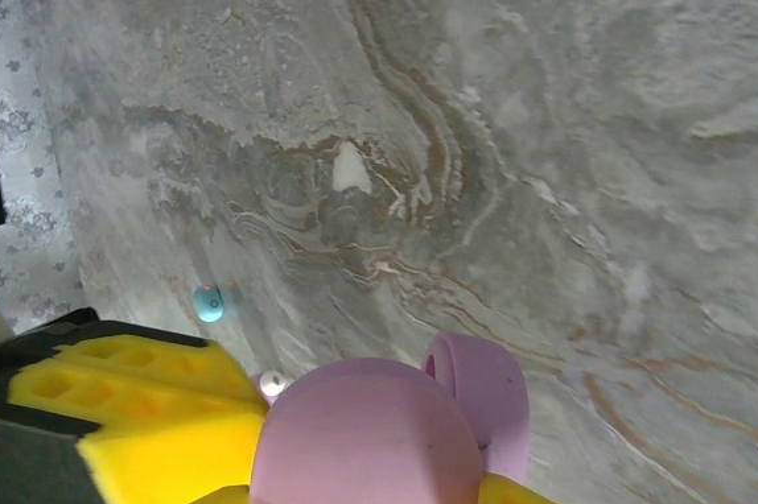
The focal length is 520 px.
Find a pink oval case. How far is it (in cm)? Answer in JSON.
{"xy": [367, 474], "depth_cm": 8.0}
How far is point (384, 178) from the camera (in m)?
0.172
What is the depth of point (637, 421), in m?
0.123
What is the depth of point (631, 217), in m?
0.113
